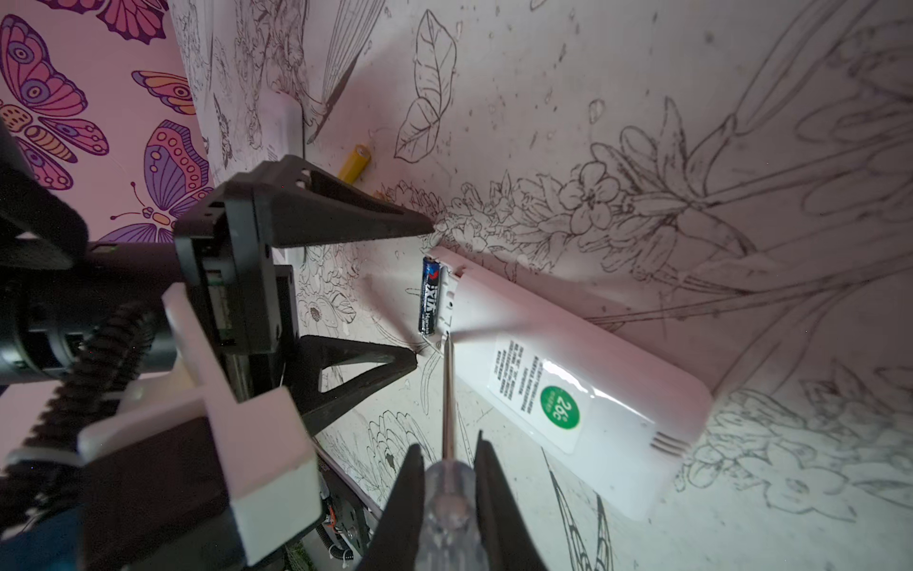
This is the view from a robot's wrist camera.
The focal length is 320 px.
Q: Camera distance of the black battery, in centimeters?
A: about 16.3 cm
